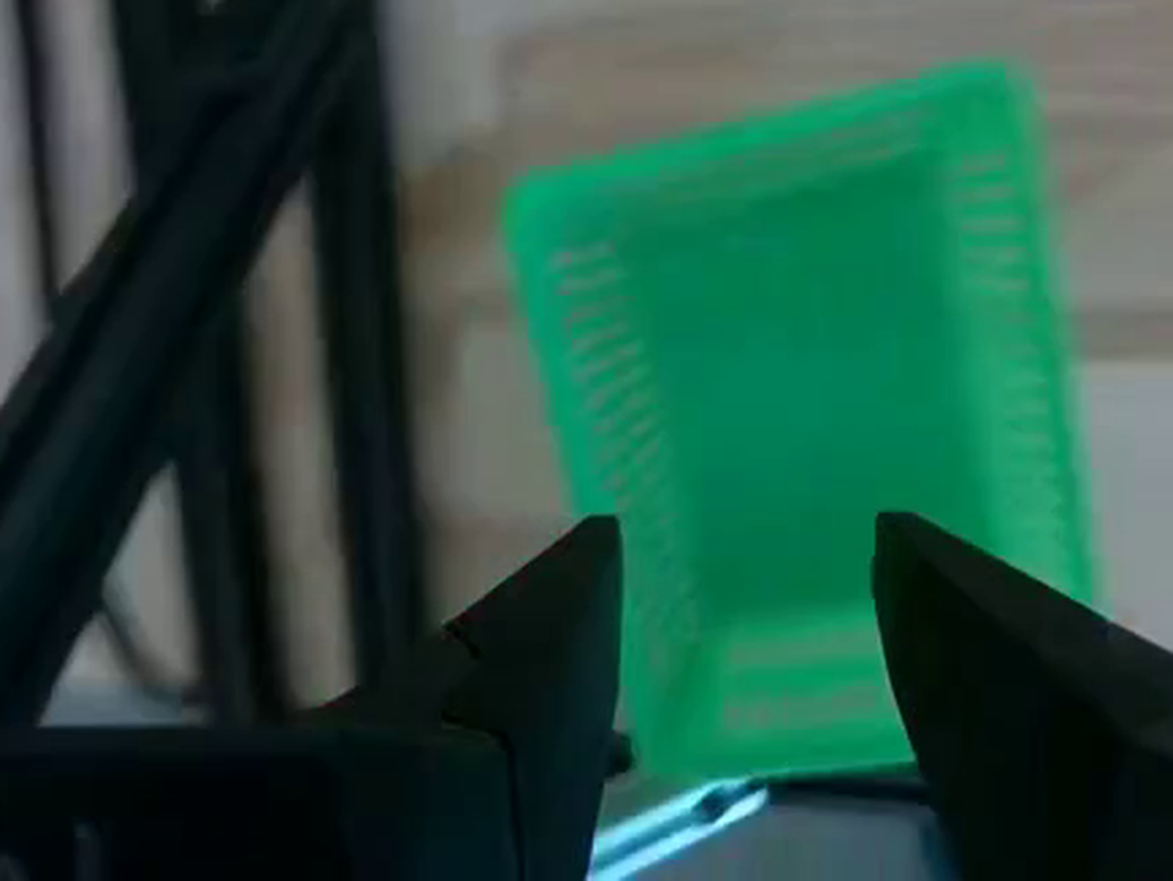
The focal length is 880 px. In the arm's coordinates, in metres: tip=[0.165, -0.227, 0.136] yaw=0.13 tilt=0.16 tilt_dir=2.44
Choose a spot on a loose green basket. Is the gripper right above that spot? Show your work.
Loose green basket: pixel (808, 394)
Where the gripper would land: (761, 353)
Gap right in the picture ≈ 0.014 m
Gap up in the picture ≈ -0.011 m
Picture right, in the arm's axes = (cos(yaw), sin(yaw)) = (cos(0.13), sin(0.13)) = (0.992, 0.130)
Picture up, in the arm's axes = (-sin(yaw), cos(yaw)) = (-0.130, 0.992)
Move = gap right × picture right + gap up × picture up = 0.014 × (0.992, 0.130) + (-0.011) × (-0.130, 0.992) = (0.015, -0.009) m
Goal = tip + move = (0.165, -0.227) + (0.015, -0.009) = (0.180, -0.236) m
Distance to move = √(0.015² + (-0.009)²) = 0.017 m
Lined up (within 0.02 m)? 0.017 < 0.02, so yes
